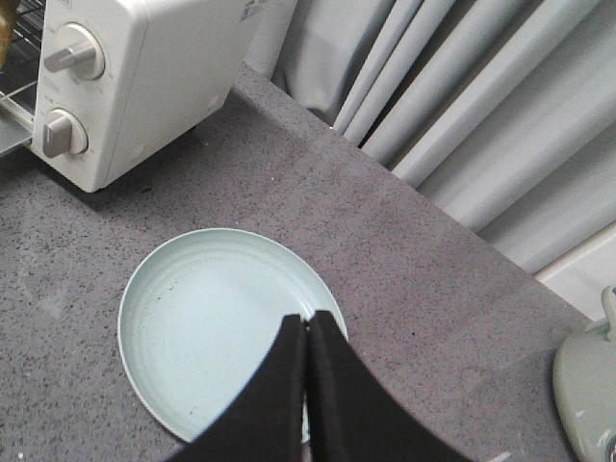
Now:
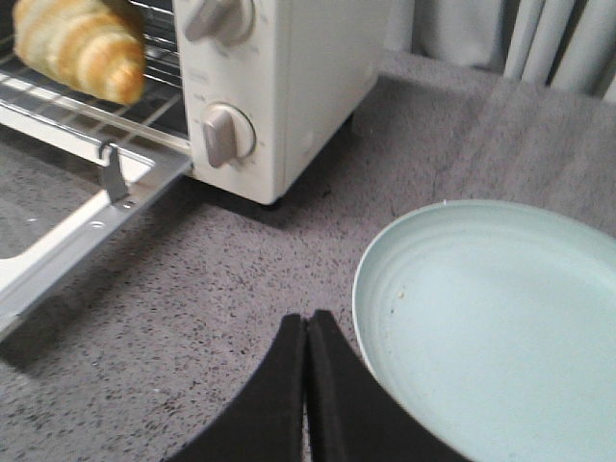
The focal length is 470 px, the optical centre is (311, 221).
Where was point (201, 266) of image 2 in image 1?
[15, 225]
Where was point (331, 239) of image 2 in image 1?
[135, 230]
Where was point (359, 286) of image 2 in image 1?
[137, 276]
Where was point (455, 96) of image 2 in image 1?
[286, 134]
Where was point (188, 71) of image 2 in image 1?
[43, 77]
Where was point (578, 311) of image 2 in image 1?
hidden
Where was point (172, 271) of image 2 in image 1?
out of view
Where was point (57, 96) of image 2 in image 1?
out of view
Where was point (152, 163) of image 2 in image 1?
out of view
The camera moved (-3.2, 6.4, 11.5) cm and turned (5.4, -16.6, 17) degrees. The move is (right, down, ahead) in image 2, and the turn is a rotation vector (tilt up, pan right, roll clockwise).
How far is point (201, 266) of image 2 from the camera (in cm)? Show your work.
Same point in image 1: (15, 225)
Lens distortion: small
With the camera's turn undone = (15, 225) rotated by (-5.4, 16.6, -17) degrees = (194, 324)
Shift in y = 324 - 266 = 58 px
Pixels from centre = 324 - 221 = 103 px
Depth = (focal length · move down - pixels from centre · move ahead) / shift = (470 · 6.4 - 103 · 11.5) / 58 = (3008 - 1184.5) / 58 = 1823.5 / 58 = 31.4 cm
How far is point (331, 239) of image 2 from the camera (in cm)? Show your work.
Same point in image 1: (135, 230)
Lens distortion: small
With the camera's turn undone = (135, 230) rotated by (-5.4, 16.6, -17) degrees = (292, 302)
Shift in y = 302 - 239 = 63 px
Pixels from centre = 302 - 221 = 81 px
Depth = (focal length · move down - pixels from centre · move ahead) / shift = (470 · 6.4 - 81 · 11.5) / 63 = (3008 - 931.5) / 63 = 2076.5 / 63 = 33.0 cm
